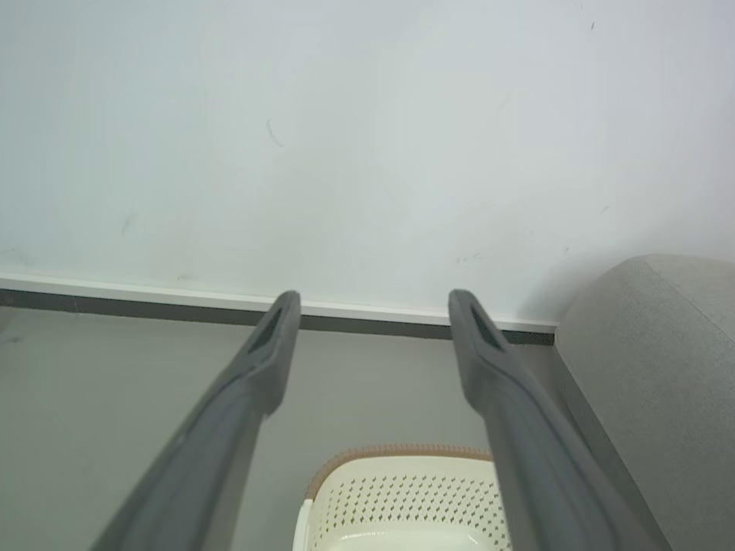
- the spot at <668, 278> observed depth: 0.526 meters.
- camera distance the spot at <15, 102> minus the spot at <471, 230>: -0.206 meters.
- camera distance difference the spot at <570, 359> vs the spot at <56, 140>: 0.179 meters.
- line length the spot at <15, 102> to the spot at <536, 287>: 0.849 meters.
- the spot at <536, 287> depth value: 0.733 meters.
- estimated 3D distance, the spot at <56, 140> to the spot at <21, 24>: 0.131 meters.
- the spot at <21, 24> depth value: 0.382 meters.
